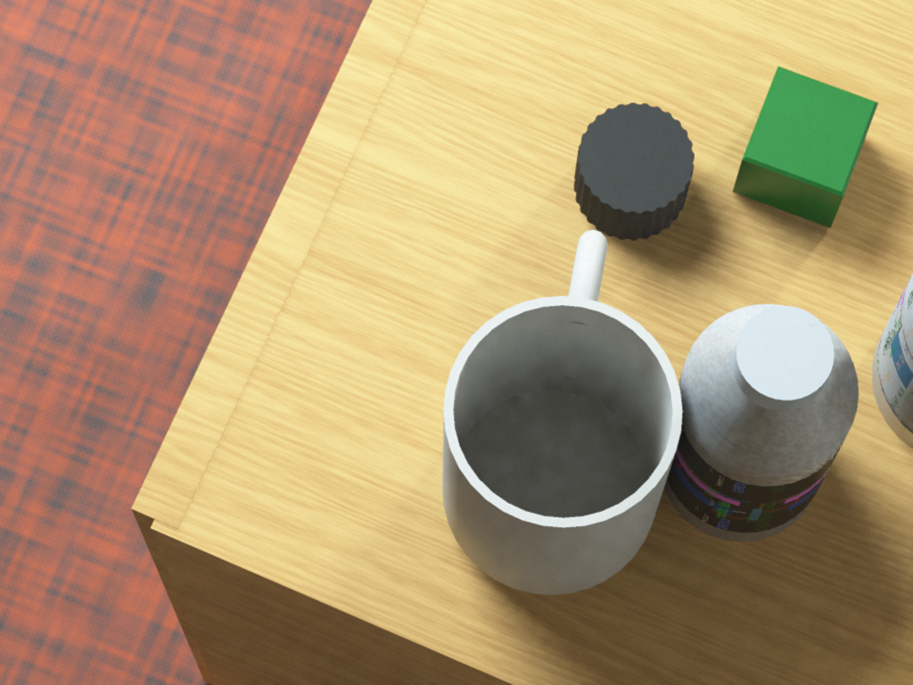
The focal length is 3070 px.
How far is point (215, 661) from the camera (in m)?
1.314
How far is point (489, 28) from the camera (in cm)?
112.2
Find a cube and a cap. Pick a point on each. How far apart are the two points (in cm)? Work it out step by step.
Cube: at (804, 146), depth ≈ 107.1 cm
Cap: at (633, 171), depth ≈ 107.4 cm
Offset across the image ≈ 6.0 cm
Depth offset = 107.4 - 107.1 = 0.3 cm
Straight-line distance = √(offset across the image² + depth offset²) = √(6.0² + 0.3²) = 6.0 cm
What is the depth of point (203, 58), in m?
1.504
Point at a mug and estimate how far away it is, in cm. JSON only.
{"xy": [558, 437], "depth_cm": 107.6}
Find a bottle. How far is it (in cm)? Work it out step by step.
Position in the image: (760, 421)
Edges: (678, 383), (833, 461)
Apparent size = √((833 - 678)² + (461 - 383)²) = 174 px
Actual size ≈ 5.6 cm
Depth = focal length × actual size / apparent size = 3070 × 5.6 / 174 = 98.8 cm
